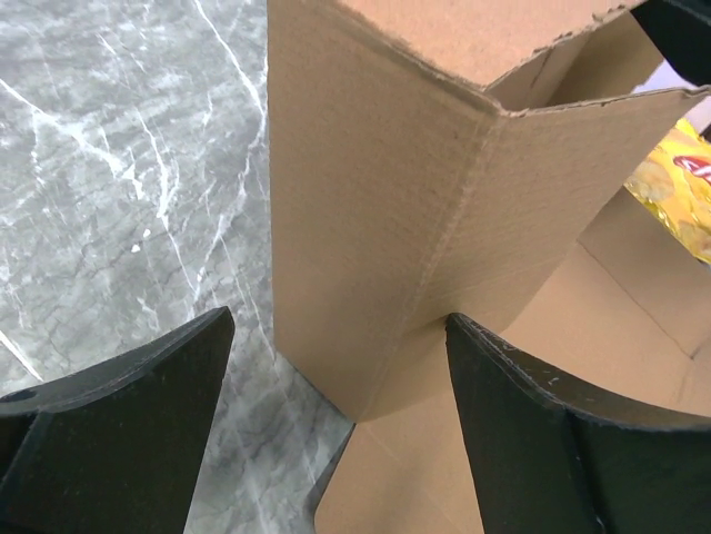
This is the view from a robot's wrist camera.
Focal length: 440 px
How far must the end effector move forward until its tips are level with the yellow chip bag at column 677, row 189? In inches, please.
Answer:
Something like 9.2 in.
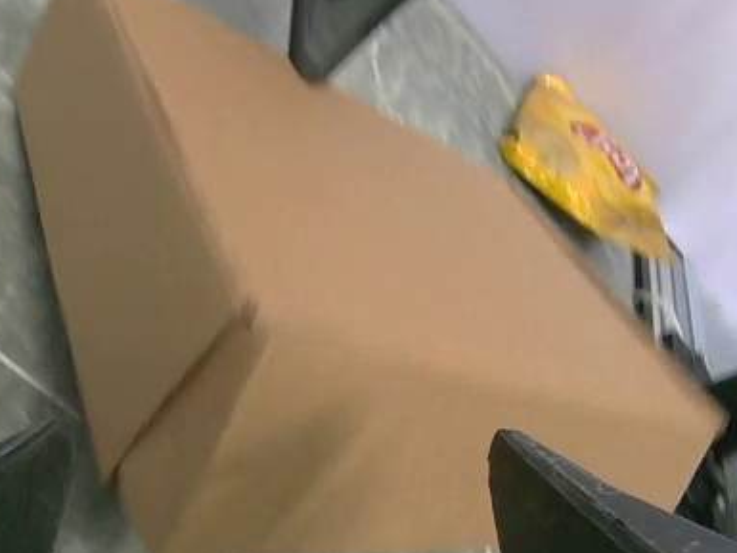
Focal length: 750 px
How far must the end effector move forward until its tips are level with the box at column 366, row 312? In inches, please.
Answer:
Something like 1.7 in.
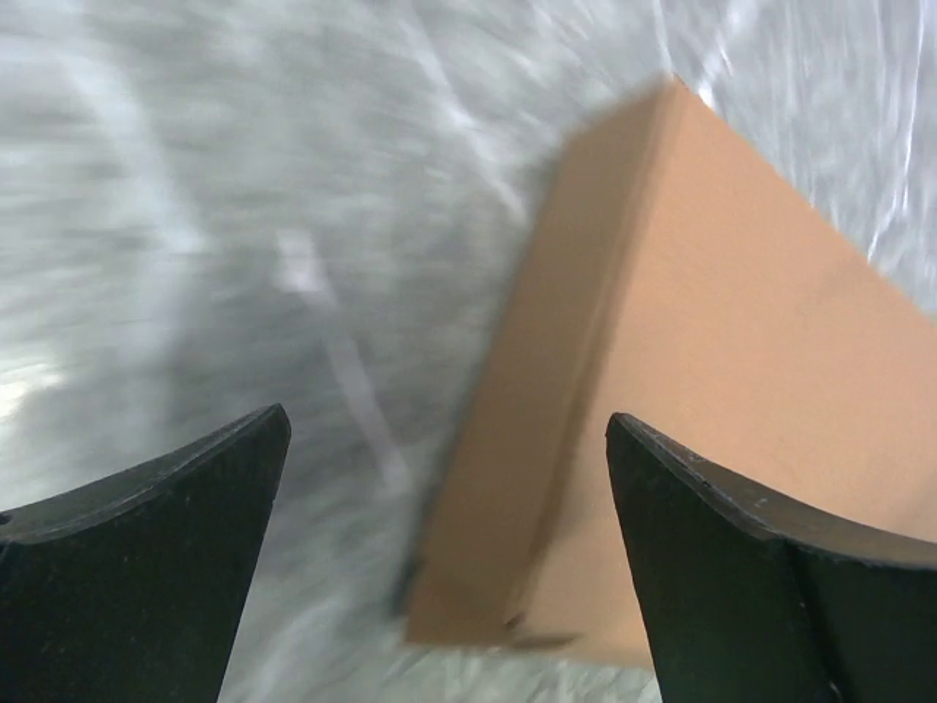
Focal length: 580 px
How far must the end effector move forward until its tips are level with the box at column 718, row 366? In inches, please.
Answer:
Something like 1.4 in.
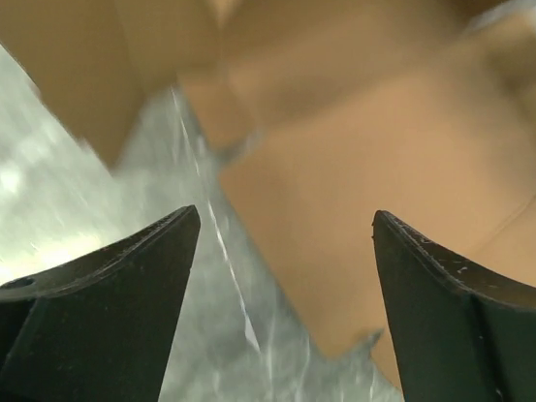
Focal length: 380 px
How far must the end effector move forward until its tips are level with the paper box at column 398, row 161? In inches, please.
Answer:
Something like 5.7 in.
